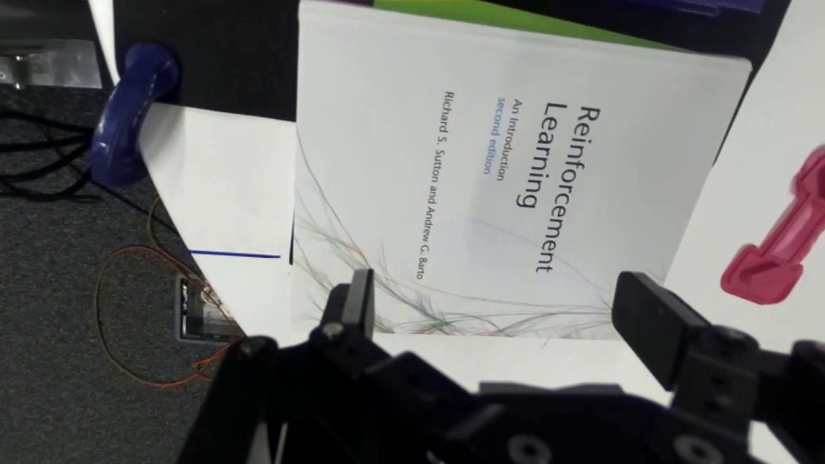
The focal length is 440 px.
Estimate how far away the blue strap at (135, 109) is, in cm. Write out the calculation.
Actual size ≈ 9.6 cm
Opposite edges: (108, 187), (159, 44)
Size in the image = √((159 − 108)² + (187 − 44)²) = 152 px
Depth = focal length × actual size / size in the image = 440 × 9.6 / 152 = 27.8 cm
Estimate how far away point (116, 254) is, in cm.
108.8
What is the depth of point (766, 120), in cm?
33.4
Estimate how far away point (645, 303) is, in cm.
14.2
